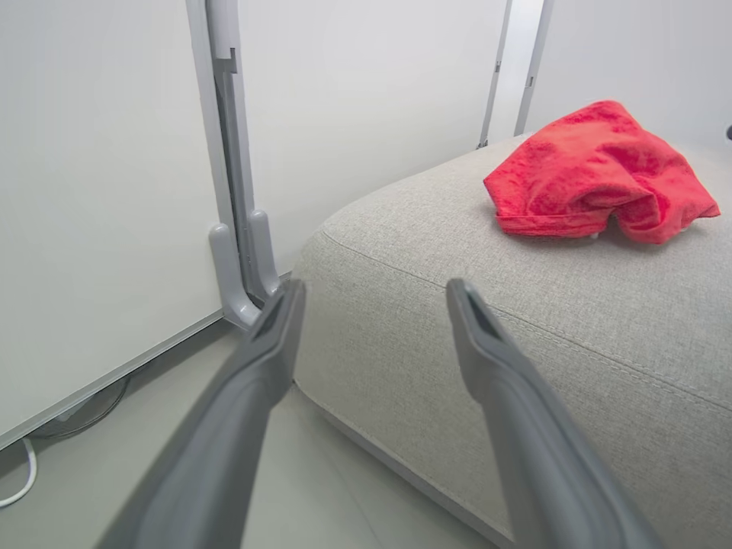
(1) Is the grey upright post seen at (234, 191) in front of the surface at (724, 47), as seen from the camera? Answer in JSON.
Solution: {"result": true}
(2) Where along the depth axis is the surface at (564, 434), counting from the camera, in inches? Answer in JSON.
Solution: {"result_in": 2.3}
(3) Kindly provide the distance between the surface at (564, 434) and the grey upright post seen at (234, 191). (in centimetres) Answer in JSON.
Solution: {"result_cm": 66.9}
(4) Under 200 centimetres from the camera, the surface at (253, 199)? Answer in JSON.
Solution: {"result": true}
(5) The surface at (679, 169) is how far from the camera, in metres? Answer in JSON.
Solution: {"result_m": 0.356}
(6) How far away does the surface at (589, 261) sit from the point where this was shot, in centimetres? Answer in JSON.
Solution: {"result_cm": 32.3}
